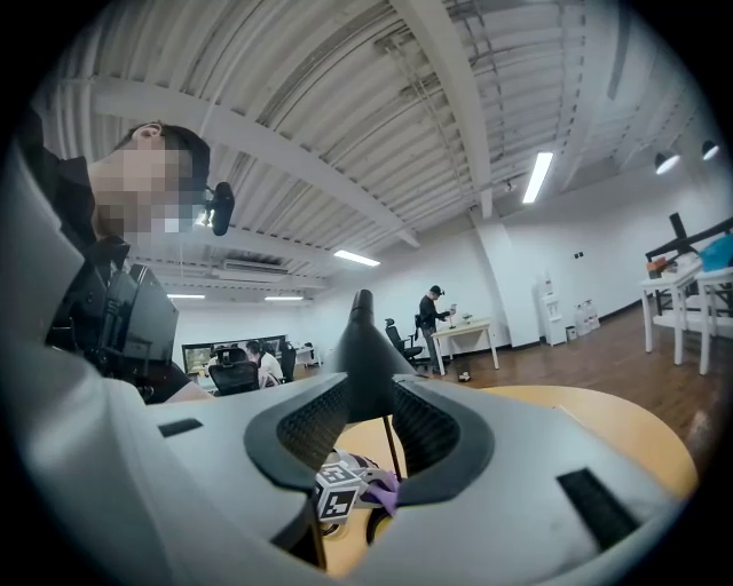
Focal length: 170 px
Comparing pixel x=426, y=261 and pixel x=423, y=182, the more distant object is pixel x=426, y=261.
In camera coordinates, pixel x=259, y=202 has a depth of 1.94 meters.
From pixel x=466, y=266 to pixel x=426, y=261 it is 0.84 meters.
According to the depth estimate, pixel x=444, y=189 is 2.43 meters from the camera.
